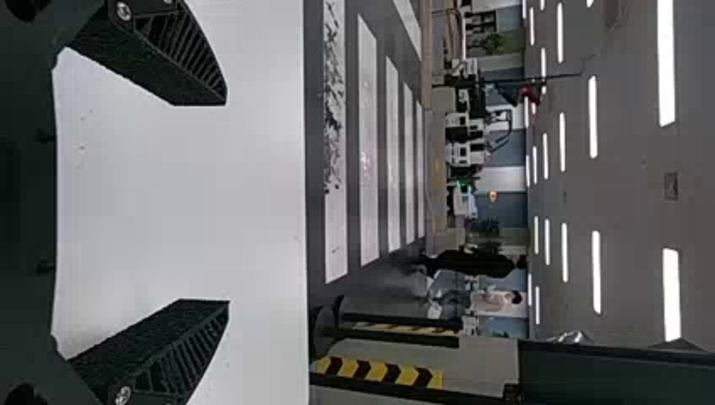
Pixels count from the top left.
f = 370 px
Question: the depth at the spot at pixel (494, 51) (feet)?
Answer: 43.2

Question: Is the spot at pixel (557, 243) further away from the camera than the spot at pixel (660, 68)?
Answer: yep

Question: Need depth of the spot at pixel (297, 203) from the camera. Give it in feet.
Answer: 2.1

